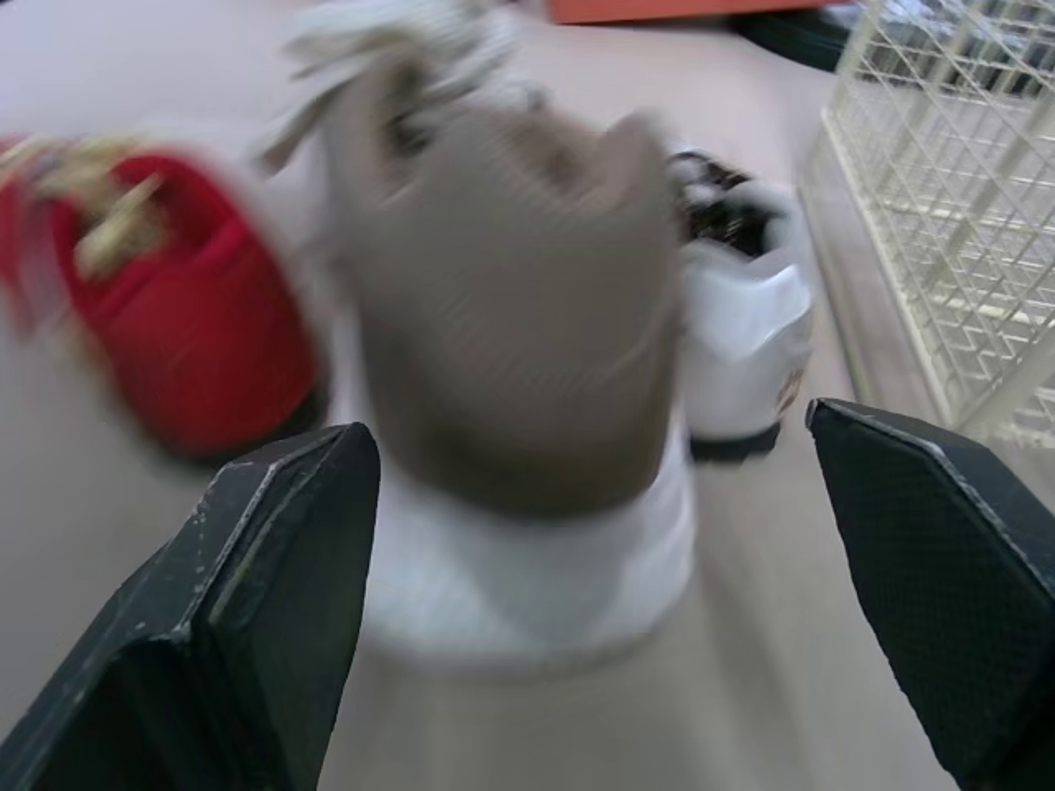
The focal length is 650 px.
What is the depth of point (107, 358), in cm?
14.6
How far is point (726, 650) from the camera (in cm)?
14.2
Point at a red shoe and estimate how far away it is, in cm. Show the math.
Position in the image: (185, 305)
Edge pixels: (102, 356), (236, 206)
Span in pixels = sqrt((236 - 102)^2 + (356 - 206)^2) = 201 px
Physical span: about 4.7 cm
Depth = focal length * physical span / span in pixels = 650 * 4.7 / 201 = 15.2 cm
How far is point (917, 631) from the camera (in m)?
0.073
